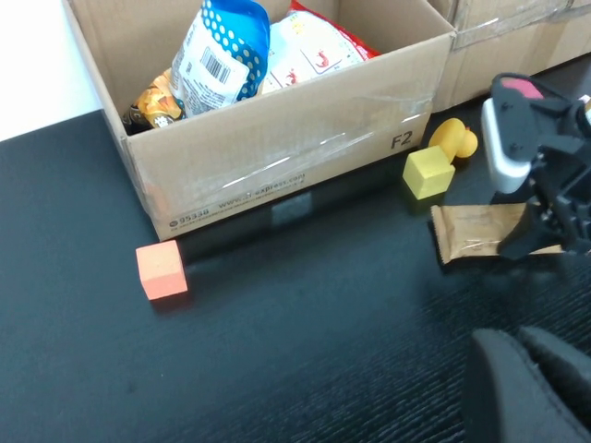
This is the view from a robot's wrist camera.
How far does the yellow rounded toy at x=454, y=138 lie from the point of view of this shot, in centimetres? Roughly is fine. The distance from the camera to the yellow rounded toy at x=454, y=138 is 62 centimetres.
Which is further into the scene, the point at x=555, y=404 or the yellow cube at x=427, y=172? Comparing the point at x=555, y=404 with the yellow cube at x=427, y=172, the object at greater depth is the yellow cube at x=427, y=172.
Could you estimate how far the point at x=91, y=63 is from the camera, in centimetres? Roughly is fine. Seen from the camera, the point at x=91, y=63 lies at a depth of 48 centimetres.
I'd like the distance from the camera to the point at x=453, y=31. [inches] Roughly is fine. The point at x=453, y=31 lies at roughly 20 inches from the camera.
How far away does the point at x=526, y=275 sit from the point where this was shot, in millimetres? The camera sees the point at x=526, y=275 at a depth of 545 millimetres.
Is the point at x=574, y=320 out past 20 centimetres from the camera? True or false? True.
